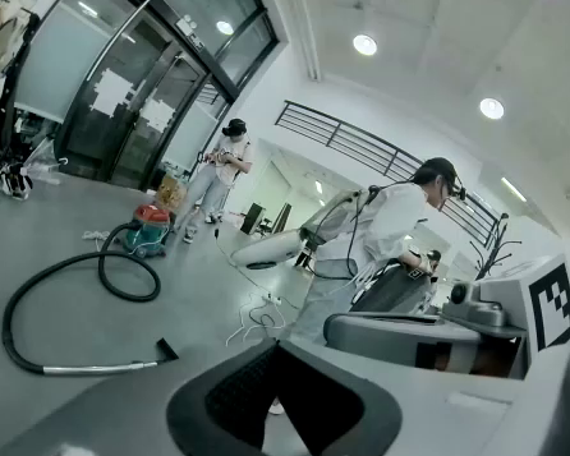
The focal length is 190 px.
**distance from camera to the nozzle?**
approximately 0.75 metres

